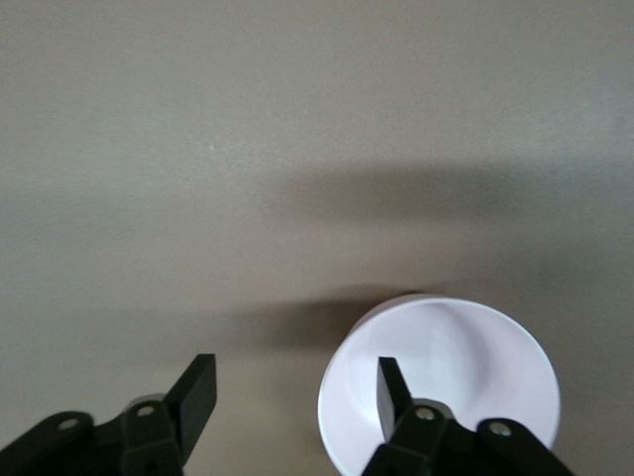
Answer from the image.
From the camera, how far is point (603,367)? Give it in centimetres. 22.7 cm
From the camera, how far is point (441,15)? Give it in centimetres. 20.3 cm
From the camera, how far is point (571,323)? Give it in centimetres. 22.4 cm
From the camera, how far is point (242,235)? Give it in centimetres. 22.4 cm
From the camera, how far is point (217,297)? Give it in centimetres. 23.0 cm
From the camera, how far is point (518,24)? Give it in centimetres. 20.2 cm
